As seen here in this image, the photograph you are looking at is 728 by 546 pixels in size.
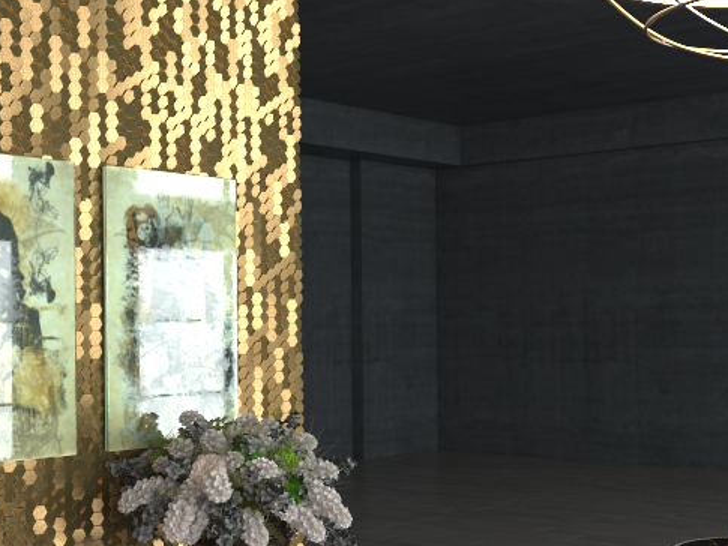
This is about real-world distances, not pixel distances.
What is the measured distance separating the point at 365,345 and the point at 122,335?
1211cm

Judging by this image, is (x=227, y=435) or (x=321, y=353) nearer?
(x=227, y=435)

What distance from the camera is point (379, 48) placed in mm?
12816

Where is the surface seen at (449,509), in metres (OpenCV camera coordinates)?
(0.78, 2.18, 12.35)

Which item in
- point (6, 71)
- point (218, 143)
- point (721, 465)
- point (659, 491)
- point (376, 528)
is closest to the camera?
point (6, 71)

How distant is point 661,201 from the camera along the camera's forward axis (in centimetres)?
1637

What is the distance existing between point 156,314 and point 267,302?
0.69 meters

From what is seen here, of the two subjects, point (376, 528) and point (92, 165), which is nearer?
point (92, 165)

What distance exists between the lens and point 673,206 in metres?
16.3

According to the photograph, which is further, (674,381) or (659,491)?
(674,381)

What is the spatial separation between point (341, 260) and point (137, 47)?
11.9 m

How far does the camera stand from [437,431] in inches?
717

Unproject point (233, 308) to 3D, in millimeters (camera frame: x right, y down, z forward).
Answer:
(-537, 145, 5452)

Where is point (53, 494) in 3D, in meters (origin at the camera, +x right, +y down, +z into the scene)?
(-1.12, 0.80, 4.71)

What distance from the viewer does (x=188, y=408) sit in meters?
5.22

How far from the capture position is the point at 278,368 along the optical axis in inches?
225

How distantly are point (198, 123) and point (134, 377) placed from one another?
1.09 meters

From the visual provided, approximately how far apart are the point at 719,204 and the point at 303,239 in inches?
192

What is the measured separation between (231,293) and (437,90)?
33.0 ft

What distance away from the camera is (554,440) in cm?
1714

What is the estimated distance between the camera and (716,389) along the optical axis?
15885 mm

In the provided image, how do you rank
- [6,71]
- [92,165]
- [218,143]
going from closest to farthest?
[6,71], [92,165], [218,143]

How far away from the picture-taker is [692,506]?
1263 cm
